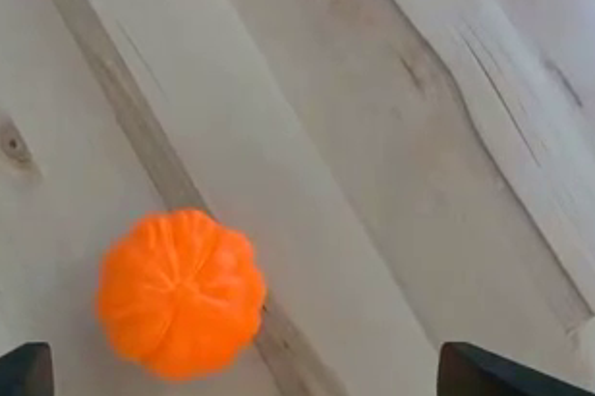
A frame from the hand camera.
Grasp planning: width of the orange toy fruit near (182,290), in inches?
About 2.0 in
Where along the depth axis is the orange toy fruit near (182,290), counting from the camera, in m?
About 0.178 m
